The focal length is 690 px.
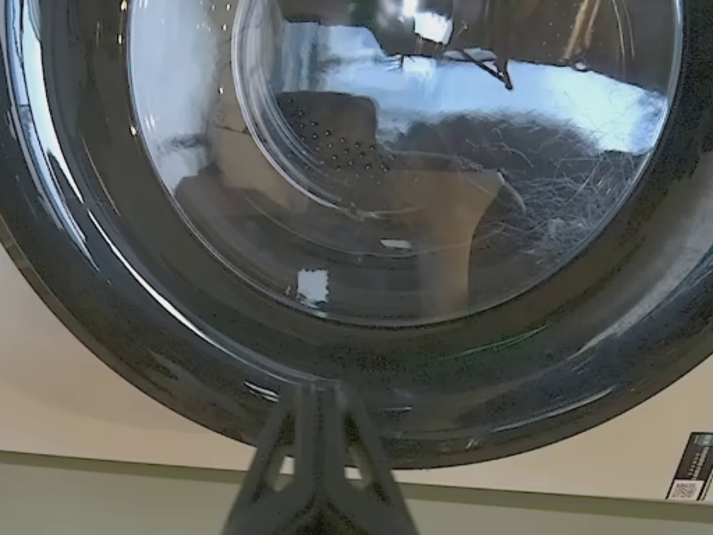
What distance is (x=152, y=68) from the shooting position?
0.399 m

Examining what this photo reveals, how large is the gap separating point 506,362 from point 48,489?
0.409 metres

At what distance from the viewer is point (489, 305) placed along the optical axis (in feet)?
1.392

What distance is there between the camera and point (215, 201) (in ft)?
1.407

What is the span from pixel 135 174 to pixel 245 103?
0.082m

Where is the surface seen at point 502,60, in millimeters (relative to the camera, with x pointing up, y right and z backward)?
(111, 78, -377)

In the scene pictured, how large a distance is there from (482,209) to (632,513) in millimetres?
264

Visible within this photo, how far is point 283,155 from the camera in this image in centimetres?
41.4

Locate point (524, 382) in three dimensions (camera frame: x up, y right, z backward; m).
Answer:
(-0.072, 0.103, -0.424)

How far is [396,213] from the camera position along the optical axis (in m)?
0.417

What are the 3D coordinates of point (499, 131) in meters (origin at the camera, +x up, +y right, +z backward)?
(0.076, 0.080, -0.392)

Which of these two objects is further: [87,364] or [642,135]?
[87,364]

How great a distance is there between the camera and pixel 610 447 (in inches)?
18.42

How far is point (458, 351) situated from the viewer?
0.430m

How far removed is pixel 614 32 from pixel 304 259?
217 millimetres

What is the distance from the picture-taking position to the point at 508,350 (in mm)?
423

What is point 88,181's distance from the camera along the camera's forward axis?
0.400m

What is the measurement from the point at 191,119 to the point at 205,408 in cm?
18.4

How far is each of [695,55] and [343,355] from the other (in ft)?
0.845
